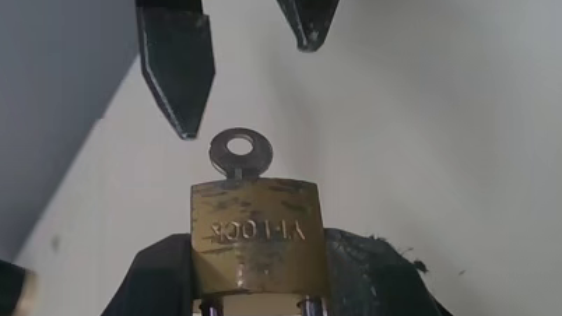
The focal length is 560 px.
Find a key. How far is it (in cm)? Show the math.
Pixel: (241, 155)
Opposite edges: (209, 153), (271, 153)
Span in pixels = 271 - 209 = 62 px
Real span ≈ 1.3 cm
Distance = focal length × real span / span in pixels = 560 × 1.3 / 62 = 11.7 cm
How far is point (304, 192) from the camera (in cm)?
10.1
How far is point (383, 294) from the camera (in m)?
0.073
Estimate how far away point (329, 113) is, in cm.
25.9
